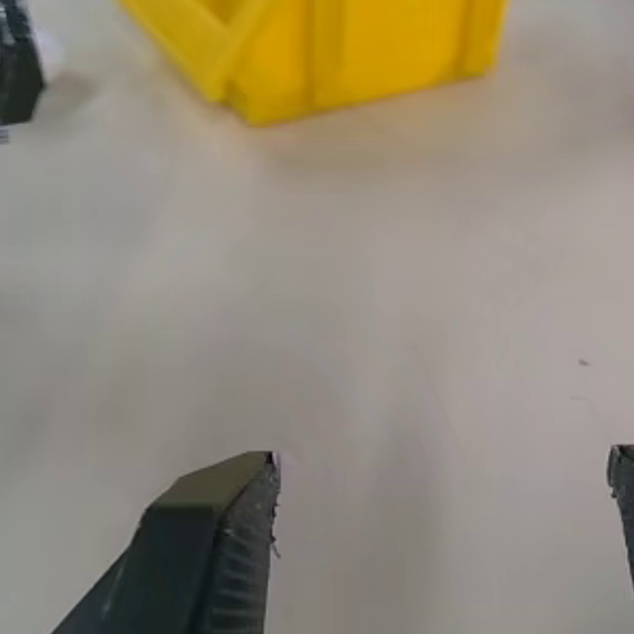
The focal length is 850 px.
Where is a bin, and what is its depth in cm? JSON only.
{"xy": [292, 20], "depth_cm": 35.8}
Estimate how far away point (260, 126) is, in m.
0.39
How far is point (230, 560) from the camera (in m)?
0.07
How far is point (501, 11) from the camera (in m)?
0.42
